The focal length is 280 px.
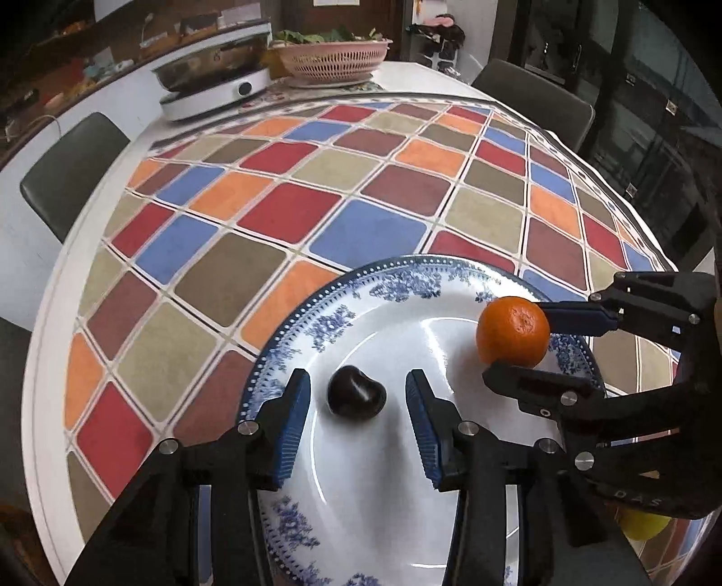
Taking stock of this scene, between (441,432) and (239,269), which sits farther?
(239,269)

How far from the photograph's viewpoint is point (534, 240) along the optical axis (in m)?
0.20

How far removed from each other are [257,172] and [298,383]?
23.4 centimetres

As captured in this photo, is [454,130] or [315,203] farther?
[454,130]

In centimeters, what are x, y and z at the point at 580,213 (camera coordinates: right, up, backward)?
(26.6, 11.1, -23.8)

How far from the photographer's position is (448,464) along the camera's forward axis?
0.07m

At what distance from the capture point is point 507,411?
5.15 inches

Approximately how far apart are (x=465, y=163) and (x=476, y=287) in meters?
0.19

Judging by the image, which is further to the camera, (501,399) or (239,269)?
(239,269)

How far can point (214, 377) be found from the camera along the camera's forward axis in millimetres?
144

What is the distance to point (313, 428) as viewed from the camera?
0.415 ft

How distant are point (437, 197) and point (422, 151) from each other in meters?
0.09

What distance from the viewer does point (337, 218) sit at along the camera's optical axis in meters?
0.21

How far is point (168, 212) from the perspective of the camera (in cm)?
22.5

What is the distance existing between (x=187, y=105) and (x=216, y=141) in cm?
18.4

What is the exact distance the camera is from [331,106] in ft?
1.18

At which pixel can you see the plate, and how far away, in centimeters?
(397, 316), 15.8 centimeters

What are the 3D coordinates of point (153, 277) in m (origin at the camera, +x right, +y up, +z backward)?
(-0.168, 0.024, -0.182)
